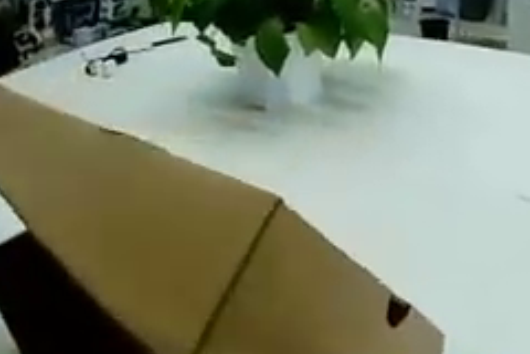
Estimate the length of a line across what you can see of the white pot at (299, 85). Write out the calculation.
True span ≈ 13.9 cm
Edge pixels: (238, 80), (323, 63)
Span in pixels = √((323 - 238)² + (80 - 63)²) = 87 px
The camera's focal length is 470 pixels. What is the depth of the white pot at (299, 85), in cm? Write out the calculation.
Distance = focal length × true span / span in pixels = 470 × 13.9 / 87 = 75.1 cm
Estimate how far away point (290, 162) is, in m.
0.579
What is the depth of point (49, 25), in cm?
482.7
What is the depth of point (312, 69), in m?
0.740
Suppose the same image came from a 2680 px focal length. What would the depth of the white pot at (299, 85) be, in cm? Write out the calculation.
Distance = focal length × true span / span in pixels = 2680 × 13.9 / 87 = 428.2 cm
